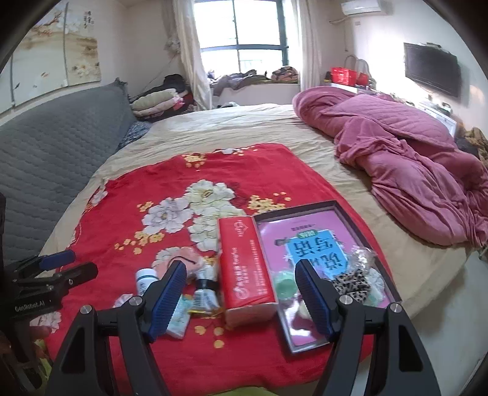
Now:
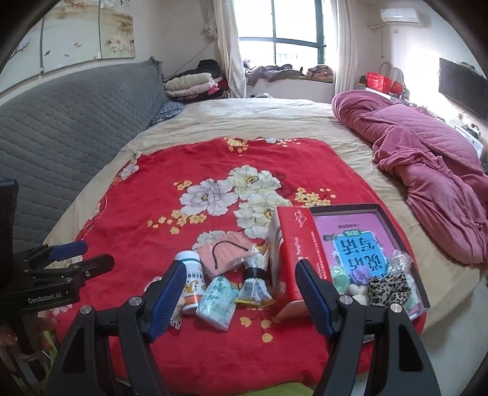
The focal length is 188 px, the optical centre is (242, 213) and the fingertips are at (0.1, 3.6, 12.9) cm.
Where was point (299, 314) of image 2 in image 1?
[247, 321]
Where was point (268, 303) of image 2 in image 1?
[218, 311]
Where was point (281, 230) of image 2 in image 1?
[220, 242]
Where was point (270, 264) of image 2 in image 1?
[219, 275]
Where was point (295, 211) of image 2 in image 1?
[235, 221]
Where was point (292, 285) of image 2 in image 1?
[229, 294]
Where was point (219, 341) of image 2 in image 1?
[175, 349]
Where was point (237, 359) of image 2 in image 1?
[193, 365]
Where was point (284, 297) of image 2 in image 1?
[223, 306]
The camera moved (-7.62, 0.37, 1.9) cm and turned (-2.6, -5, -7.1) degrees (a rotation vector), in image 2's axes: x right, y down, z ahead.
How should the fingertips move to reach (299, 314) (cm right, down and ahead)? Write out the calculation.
Match in image 1: (247, 321)
Lens distortion: too large to triangulate
Depth ≈ 25.0 cm
Right of the camera ≈ 8.9 cm
Down from the camera ≈ 15.8 cm
From the fingertips = (right, down, depth) - fingertips = (8.9, 15.8, 25.0) - (0.1, 3.6, 12.9) = (8.8, 12.2, 12.1) cm
Would closing now pinch that exact spot? no
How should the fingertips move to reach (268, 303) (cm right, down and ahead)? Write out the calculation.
Match in image 1: (218, 311)
Lens distortion: too large to triangulate
Depth ≈ 27.0 cm
Right of the camera ≈ 4.2 cm
Down from the camera ≈ 14.2 cm
From the fingertips = (right, down, depth) - fingertips = (4.2, 14.2, 27.0) - (0.1, 3.6, 12.9) = (4.1, 10.6, 14.1) cm
Would closing now pinch that exact spot? no
